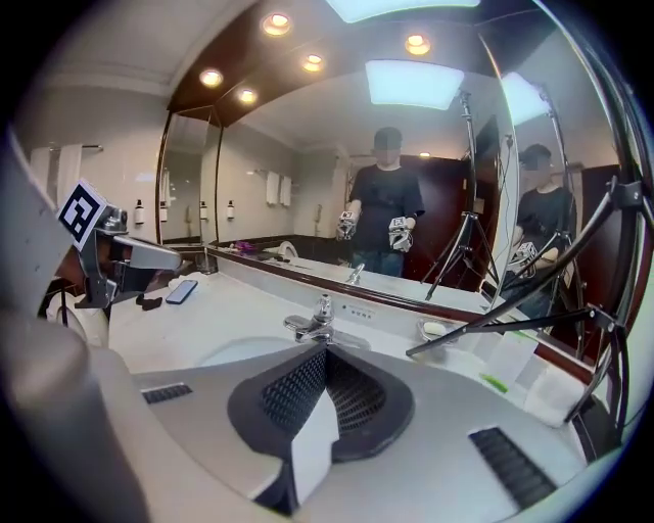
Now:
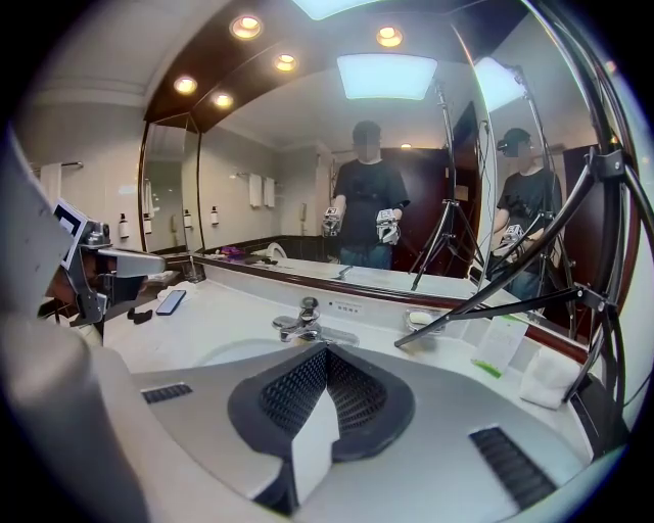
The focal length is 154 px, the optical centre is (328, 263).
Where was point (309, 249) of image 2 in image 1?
[320, 250]
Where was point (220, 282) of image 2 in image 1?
[232, 276]
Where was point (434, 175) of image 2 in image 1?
[451, 185]
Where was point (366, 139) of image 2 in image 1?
[387, 145]
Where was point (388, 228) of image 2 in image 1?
[400, 235]
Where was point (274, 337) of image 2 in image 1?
[285, 336]
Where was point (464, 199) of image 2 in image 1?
[480, 212]
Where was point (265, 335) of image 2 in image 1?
[274, 334]
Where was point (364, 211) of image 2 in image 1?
[379, 217]
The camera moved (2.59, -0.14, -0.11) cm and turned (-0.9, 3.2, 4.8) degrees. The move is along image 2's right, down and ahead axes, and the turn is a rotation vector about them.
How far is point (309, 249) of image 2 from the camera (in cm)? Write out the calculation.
Match in image 1: (320, 250)
Lens distortion: small
Without the rotation = (320, 250) rotated by (0.9, -3.2, -4.8) degrees = (310, 249)
Shift in x = 310 − 309 = 1 px, too small to triangulate
Estimated depth ≈ 215.6 cm
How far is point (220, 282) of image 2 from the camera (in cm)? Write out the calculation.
Match in image 1: (232, 276)
Lens distortion: too large to triangulate
Estimated depth ≈ 71.9 cm
